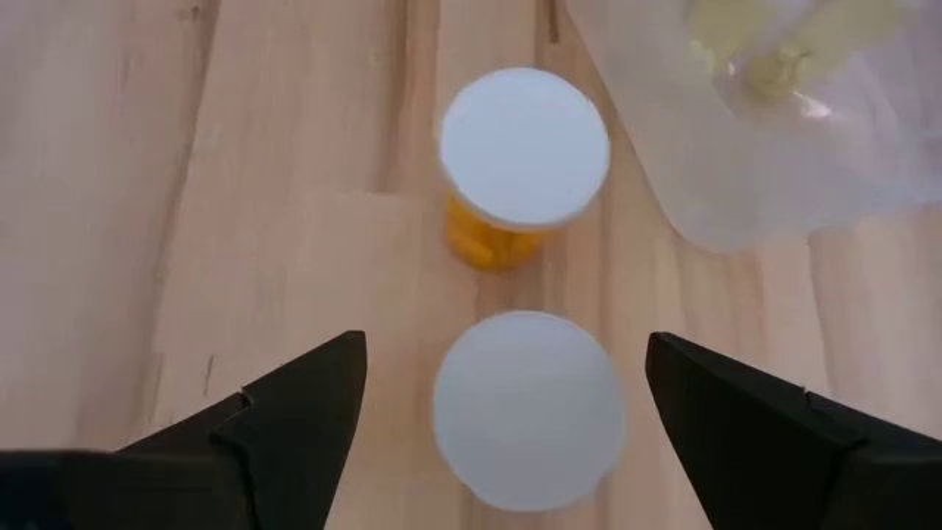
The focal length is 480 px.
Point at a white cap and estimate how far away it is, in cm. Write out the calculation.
Pixel: (527, 405)
Edge pixels: (433, 410), (624, 410)
Apparent size = 624 - 433 = 191 px
True size ≈ 4.5 cm
Depth = focal length * true size / apparent size = 480 * 4.5 / 191 = 11.3 cm
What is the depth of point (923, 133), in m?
0.215
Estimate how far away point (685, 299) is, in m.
0.187
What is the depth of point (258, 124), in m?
0.190
